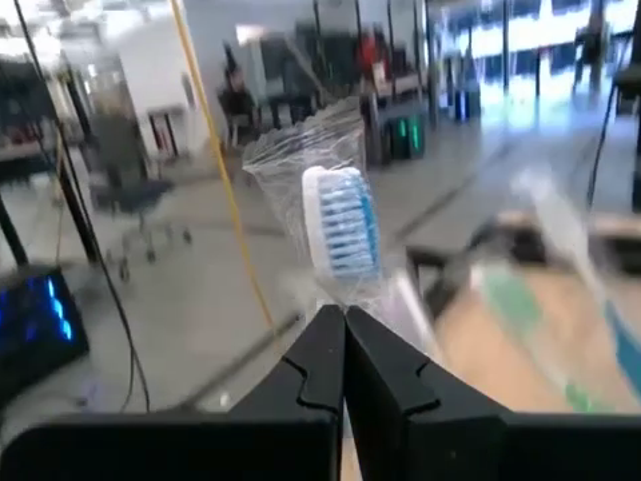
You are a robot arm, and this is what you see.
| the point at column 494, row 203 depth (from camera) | 3.115 meters |
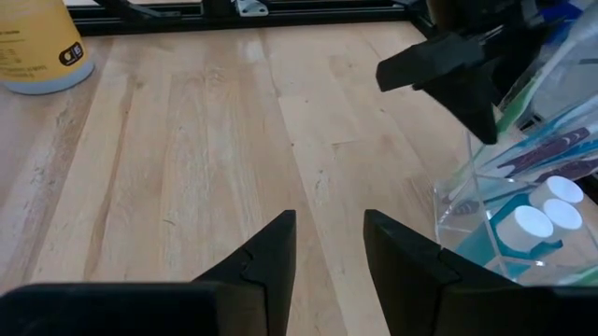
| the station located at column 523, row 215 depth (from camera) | 0.187 meters |
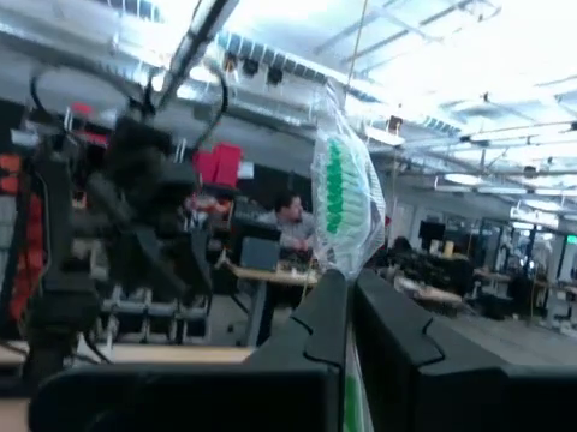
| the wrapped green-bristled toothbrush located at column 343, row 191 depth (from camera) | 0.111 meters |
